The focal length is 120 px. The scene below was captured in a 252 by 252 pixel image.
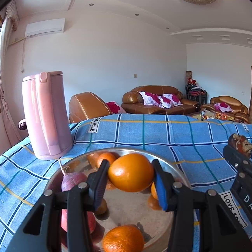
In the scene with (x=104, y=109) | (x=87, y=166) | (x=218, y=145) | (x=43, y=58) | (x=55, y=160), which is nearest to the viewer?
(x=87, y=166)

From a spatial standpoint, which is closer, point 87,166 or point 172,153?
point 87,166

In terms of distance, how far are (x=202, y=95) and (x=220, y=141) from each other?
380.9 centimetres

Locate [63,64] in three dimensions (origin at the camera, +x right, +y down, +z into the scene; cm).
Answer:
(-117.8, -118.1, 182.2)

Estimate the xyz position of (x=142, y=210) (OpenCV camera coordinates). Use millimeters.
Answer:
(24, 128, 148)

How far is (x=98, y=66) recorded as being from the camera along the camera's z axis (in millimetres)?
2214

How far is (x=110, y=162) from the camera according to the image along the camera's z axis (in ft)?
0.69

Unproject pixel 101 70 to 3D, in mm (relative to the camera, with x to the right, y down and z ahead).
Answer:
(-527, -1152, 2270)

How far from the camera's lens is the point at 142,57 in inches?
106.04

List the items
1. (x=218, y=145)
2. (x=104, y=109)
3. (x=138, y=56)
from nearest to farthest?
(x=218, y=145) < (x=104, y=109) < (x=138, y=56)

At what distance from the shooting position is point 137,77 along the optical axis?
2782 mm

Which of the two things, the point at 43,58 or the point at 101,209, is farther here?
the point at 43,58

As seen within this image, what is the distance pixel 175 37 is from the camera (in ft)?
10.13

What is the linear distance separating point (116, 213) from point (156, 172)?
0.11 metres

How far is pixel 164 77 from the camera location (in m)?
3.26

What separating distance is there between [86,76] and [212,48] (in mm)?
4234

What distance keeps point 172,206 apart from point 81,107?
1.24 meters

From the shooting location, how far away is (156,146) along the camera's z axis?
1.037 ft

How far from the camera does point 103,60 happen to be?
222.0cm

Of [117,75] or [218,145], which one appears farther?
[117,75]

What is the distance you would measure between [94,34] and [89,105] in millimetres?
1905

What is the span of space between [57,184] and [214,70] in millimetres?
4653

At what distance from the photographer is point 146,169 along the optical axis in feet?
0.30
